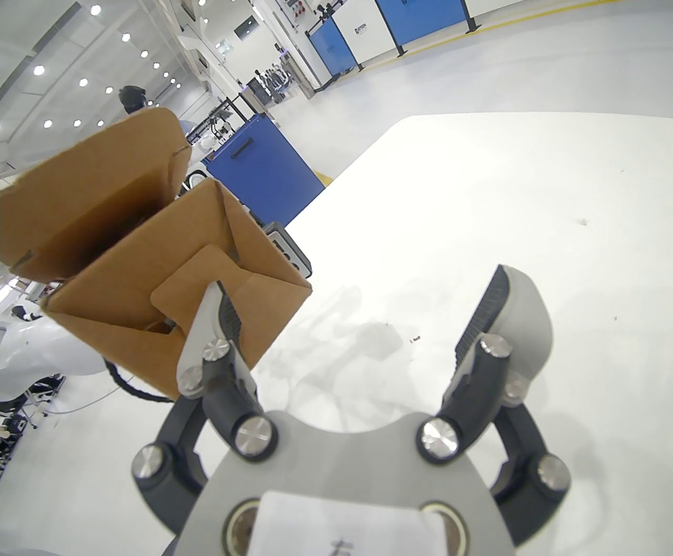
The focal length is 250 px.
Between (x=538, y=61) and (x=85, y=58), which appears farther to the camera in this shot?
(x=85, y=58)

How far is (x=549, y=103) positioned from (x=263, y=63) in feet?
19.952

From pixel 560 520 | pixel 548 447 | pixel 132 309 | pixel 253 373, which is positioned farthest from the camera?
pixel 253 373

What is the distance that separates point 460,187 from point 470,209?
55 mm

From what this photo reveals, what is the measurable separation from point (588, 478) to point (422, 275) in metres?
0.223

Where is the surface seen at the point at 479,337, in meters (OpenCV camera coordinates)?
(0.042, 0.022, 0.077)

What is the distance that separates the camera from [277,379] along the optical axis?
1.152ft

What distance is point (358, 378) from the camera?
0.286m

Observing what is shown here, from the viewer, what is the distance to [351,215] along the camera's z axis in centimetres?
50.0

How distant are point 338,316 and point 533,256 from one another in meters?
0.239

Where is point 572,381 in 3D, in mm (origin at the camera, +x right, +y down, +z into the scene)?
(176, 90, 184)

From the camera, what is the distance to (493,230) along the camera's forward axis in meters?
0.304

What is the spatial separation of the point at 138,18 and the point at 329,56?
3.686m

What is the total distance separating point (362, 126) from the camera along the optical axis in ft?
9.353

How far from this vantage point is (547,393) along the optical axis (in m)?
0.189

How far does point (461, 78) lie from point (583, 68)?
0.998 m

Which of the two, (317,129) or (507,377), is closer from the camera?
(507,377)

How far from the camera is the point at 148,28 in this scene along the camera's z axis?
443.6 centimetres

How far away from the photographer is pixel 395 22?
11.592 ft

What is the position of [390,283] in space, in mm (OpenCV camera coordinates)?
(66, 25, 343)

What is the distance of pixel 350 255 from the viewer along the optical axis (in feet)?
1.393

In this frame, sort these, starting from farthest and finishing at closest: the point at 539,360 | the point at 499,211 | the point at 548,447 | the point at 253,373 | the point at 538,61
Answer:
the point at 538,61
the point at 253,373
the point at 499,211
the point at 548,447
the point at 539,360
